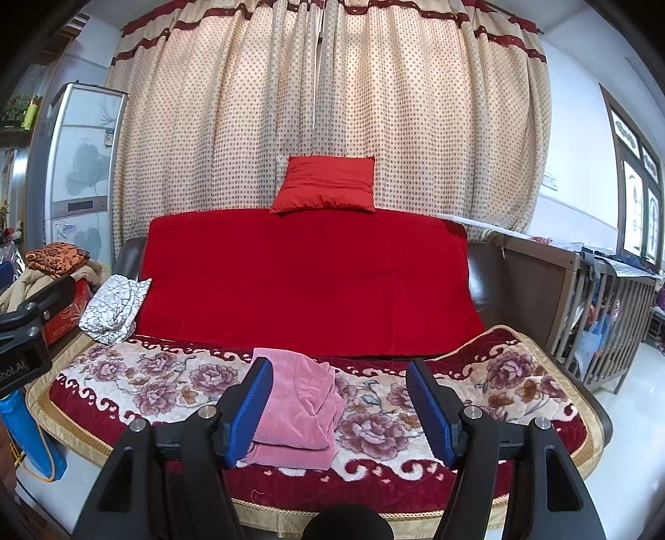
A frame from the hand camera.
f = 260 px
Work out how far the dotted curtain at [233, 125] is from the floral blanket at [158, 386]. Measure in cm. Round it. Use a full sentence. In the real scene, the dotted curtain at [233, 125] and the floral blanket at [158, 386] are separated by 114 centimeters, point to point.
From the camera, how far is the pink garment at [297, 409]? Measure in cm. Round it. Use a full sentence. The pink garment at [297, 409] appears at a camera distance of 42 centimeters.
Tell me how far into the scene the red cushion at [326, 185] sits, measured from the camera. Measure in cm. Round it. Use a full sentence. The distance between the lens and the red cushion at [326, 185] is 96 centimeters.
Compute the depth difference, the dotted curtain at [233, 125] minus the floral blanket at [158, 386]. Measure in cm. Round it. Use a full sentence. Depth-wise, the dotted curtain at [233, 125] exceeds the floral blanket at [158, 386] by 45 centimeters.
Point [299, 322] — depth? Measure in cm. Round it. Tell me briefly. The z-distance from the camera to point [299, 322] is 82 centimeters.
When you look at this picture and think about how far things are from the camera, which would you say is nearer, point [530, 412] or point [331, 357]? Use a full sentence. Weighing point [530, 412] against point [331, 357] for camera distance, the nearer is point [530, 412].
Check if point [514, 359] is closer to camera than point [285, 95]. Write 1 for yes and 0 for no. 1
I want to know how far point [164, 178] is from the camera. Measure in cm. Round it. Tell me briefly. Point [164, 178] is at a depth of 102 centimeters.
